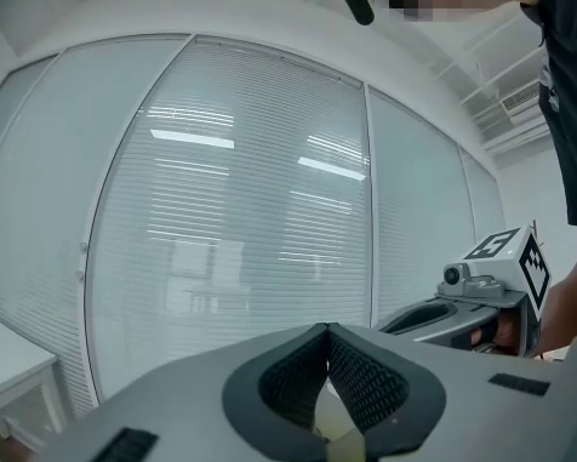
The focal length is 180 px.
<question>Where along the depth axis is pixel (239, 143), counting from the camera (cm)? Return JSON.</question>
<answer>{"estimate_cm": 69.9}</answer>
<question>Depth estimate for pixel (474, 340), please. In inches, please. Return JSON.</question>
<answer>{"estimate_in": 3.2}</answer>
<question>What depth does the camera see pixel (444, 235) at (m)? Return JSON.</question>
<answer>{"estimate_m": 0.871}</answer>
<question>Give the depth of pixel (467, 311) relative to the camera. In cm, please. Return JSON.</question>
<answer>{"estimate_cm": 9.9}</answer>
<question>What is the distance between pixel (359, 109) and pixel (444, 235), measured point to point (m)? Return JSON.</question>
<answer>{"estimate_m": 0.934}</answer>
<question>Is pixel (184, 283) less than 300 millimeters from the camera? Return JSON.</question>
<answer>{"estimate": false}</answer>
